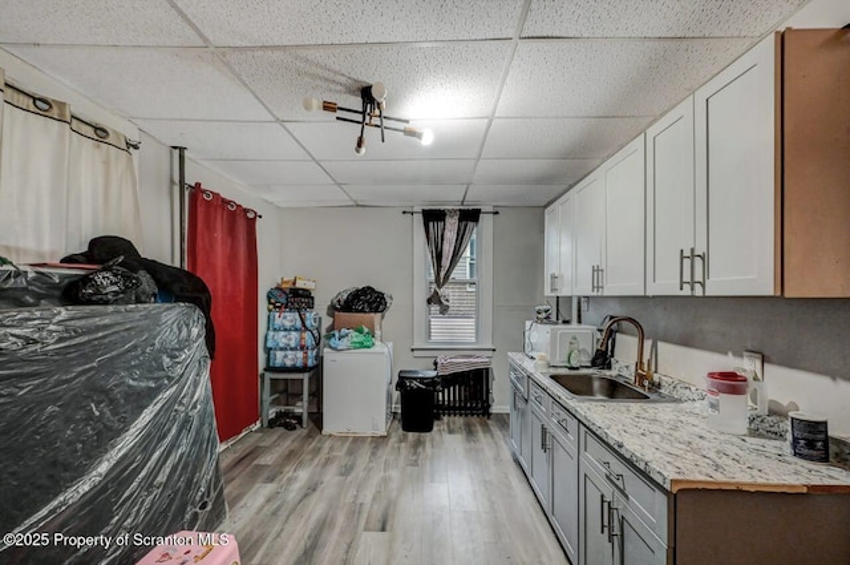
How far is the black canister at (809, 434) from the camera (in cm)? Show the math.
Edges: (809, 413), (809, 461)
True size ≈ 15.7 cm
Size in pixels = 461 − 413 = 48 px
Focal length ≈ 390 px
Distance from the camera = focal length × true size ÷ size in pixels = 390 × 15.7 ÷ 48 = 127.6 cm
